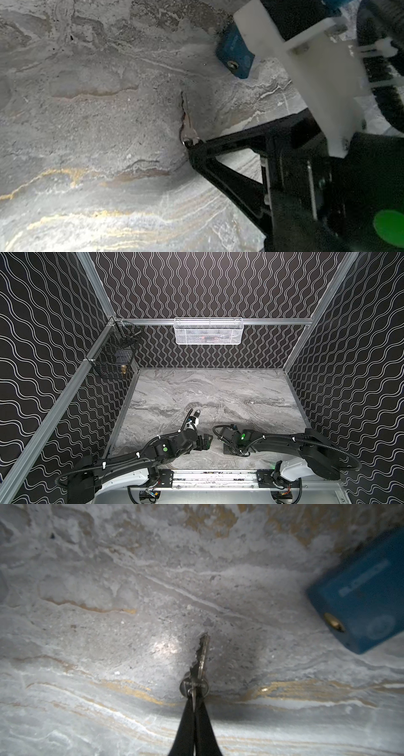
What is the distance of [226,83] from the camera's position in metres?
0.31

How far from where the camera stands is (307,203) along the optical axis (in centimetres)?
18.2

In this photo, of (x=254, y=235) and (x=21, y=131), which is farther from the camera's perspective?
(x=254, y=235)

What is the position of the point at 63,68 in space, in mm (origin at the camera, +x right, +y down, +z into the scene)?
(-90, -33, 197)

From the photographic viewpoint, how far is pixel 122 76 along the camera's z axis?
230 mm

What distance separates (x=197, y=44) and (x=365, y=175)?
0.15m

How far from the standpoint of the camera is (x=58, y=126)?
195 millimetres

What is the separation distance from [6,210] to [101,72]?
9.7 centimetres

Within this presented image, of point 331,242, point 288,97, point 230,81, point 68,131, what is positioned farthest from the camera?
point 288,97

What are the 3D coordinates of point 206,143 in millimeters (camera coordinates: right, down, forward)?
(0, 10, 258)

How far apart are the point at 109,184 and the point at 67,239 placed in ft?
0.13

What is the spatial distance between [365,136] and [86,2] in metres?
0.18

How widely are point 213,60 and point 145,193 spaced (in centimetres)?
12.6

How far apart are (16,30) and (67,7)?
0.04 metres

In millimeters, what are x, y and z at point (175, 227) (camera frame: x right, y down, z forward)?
(-23, 65, 260)

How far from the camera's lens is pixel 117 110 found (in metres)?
0.23

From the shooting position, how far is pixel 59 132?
19.5 centimetres

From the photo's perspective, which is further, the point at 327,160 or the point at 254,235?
the point at 254,235

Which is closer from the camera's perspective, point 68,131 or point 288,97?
point 68,131

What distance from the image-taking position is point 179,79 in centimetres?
27.1

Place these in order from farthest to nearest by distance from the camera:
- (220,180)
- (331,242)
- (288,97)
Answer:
1. (288,97)
2. (220,180)
3. (331,242)

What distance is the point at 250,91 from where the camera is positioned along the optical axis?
1.101 ft

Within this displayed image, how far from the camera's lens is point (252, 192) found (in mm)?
247
